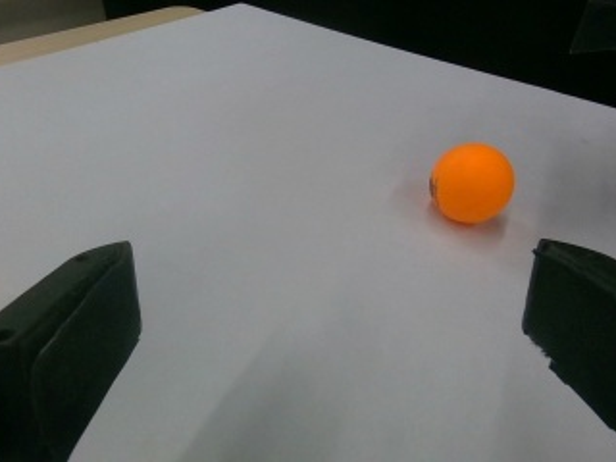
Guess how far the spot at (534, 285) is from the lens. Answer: 3.3 inches.
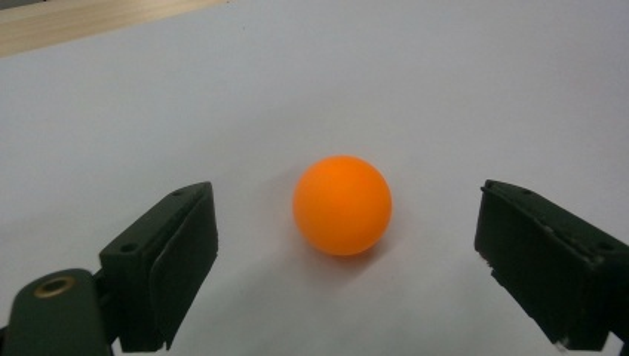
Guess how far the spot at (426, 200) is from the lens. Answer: 6.2 inches.
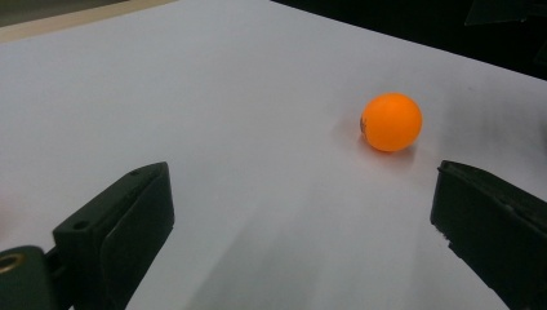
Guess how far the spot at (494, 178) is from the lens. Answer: 2.8 inches.
